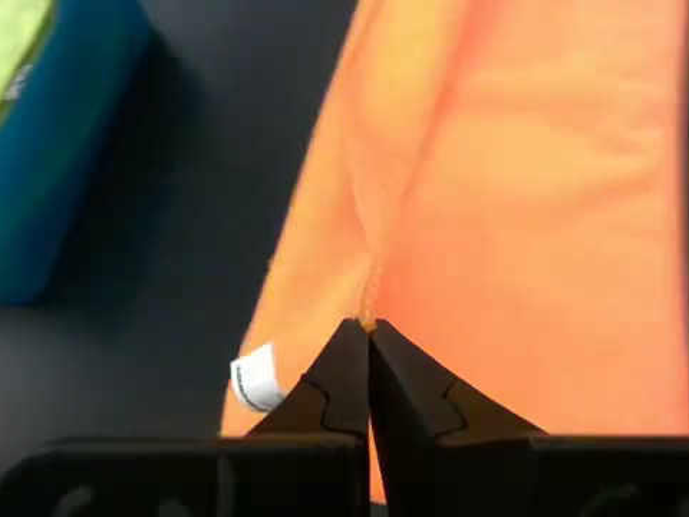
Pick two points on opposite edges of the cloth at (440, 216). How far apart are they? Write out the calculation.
True span ≈ 18.4 cm
Opposite edges: (287, 216), (685, 216)
Span in pixels = 685 − 287 = 398 px
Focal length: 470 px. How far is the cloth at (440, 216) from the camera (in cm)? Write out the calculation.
Depth = focal length × true span / span in pixels = 470 × 18.4 / 398 = 21.7 cm
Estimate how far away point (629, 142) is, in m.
0.22
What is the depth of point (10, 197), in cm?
25.5
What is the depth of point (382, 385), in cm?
8.4
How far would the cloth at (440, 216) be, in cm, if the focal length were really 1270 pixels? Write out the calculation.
Depth = focal length × true span / span in pixels = 1270 × 18.4 / 398 = 58.7 cm
